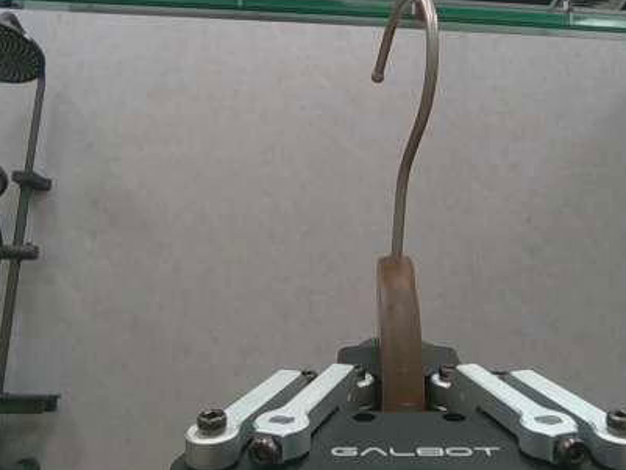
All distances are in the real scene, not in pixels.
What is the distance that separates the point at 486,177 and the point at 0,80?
1241 mm

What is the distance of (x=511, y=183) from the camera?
5.525ft

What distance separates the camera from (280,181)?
1.682m

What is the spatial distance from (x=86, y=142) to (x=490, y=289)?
1.169 metres

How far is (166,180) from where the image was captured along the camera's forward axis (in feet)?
5.522

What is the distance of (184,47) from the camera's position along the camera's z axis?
1.759 m

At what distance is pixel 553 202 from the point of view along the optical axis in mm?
1672

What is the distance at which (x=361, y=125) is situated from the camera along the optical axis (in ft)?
5.627

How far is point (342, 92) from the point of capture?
1.734 metres

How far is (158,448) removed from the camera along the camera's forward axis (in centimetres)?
154.7

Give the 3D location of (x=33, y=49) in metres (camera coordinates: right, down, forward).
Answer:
(-0.607, -0.407, 1.365)

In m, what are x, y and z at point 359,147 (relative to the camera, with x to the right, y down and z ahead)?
(0.132, -0.247, 1.702)

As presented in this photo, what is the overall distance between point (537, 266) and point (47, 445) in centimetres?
133.5

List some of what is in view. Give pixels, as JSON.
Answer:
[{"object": "hanger", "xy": [401, 309]}]

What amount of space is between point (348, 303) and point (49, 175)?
0.873 metres
